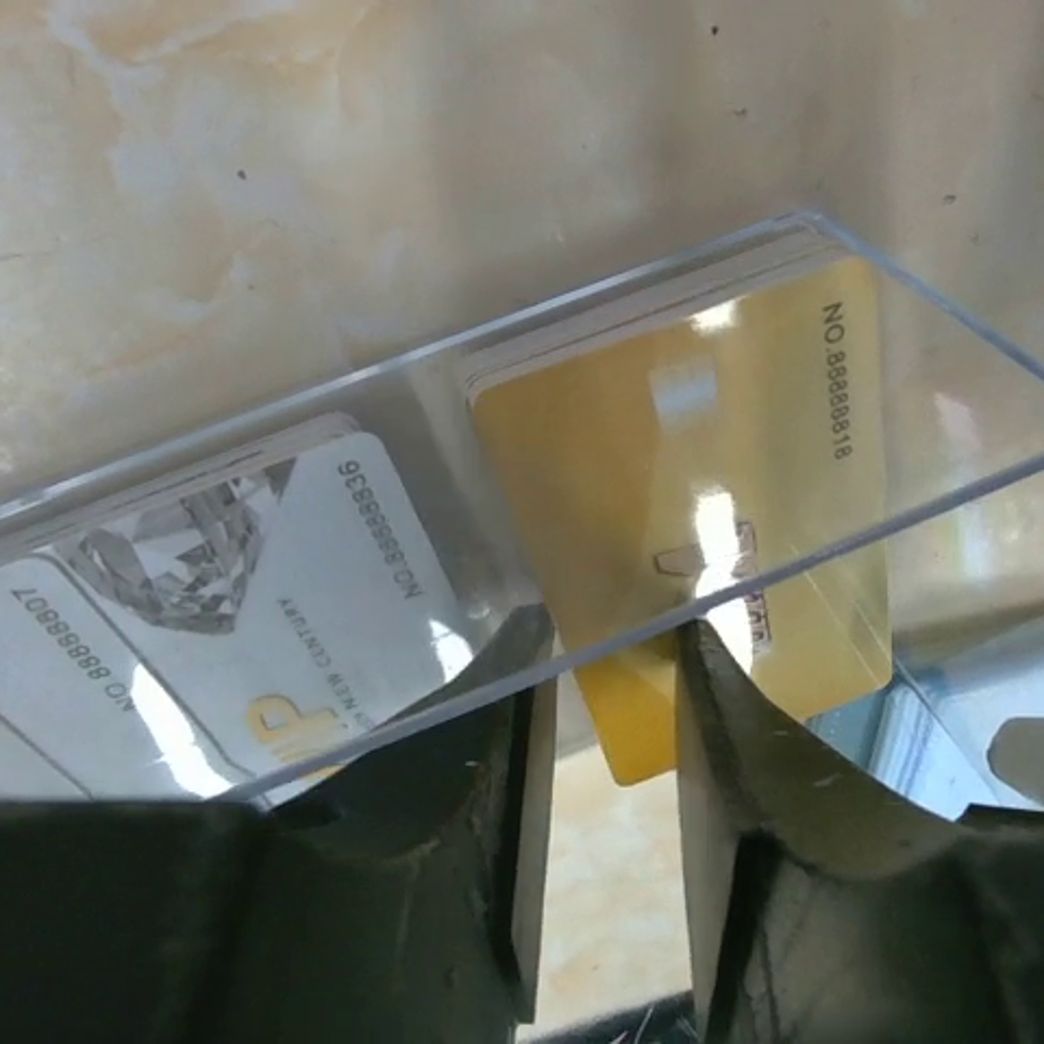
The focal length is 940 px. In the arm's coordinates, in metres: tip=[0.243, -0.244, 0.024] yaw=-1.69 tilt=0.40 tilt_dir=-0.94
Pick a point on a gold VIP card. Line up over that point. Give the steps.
Gold VIP card: at (681, 433)
Spot straight below the gripper: (611, 644)
Error right in the picture: about 0.008 m
Error up in the picture: about 0.039 m
Picture right, in the arm's axes = (cos(yaw), sin(yaw)) = (cos(-1.69), sin(-1.69)) = (-0.119, -0.993)
Picture up, in the arm's axes = (-sin(yaw), cos(yaw)) = (0.993, -0.119)
Move = error right * picture right + error up * picture up = 0.008 * (-0.119, -0.993) + 0.039 * (0.993, -0.119) = (0.038, -0.013) m
Goal = tip + move = (0.243, -0.244) + (0.038, -0.013) = (0.281, -0.257) m
Length of the move = sqrt(0.038^2 + (-0.013)^2) = 0.040 m
Lined up before the move (within 0.02 m)? 0.040 >= 0.02, so no
